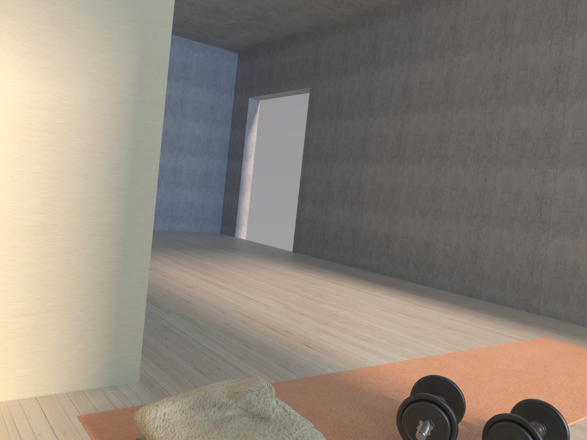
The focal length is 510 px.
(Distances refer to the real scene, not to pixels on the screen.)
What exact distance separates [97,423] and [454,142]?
392 cm

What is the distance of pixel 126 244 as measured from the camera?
171 centimetres

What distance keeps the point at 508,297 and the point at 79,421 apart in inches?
139

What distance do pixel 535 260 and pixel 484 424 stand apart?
8.32ft

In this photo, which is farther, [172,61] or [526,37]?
[172,61]

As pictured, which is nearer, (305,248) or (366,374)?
(366,374)

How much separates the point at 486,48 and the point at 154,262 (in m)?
3.41

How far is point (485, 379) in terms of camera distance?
2214 millimetres

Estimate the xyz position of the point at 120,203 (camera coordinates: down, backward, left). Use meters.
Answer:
(-0.06, -1.68, 0.57)

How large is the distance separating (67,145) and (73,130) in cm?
5

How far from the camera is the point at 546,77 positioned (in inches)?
155

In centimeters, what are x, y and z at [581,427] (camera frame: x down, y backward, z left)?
(74, -181, -103)

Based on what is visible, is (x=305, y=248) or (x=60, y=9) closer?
(x=60, y=9)

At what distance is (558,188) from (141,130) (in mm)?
3278

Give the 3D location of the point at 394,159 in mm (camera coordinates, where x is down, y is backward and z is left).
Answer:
(-610, -5130, -1021)

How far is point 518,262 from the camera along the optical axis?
404 centimetres

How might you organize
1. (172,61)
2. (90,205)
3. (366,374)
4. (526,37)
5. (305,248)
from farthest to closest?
(172,61) → (305,248) → (526,37) → (366,374) → (90,205)

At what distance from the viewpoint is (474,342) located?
2846 mm

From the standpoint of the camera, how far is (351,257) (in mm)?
5547

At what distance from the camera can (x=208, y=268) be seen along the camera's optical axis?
4.41 metres

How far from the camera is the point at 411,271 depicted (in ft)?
16.0

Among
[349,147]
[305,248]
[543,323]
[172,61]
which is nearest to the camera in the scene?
[543,323]

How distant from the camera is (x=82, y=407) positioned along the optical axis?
1.55 metres
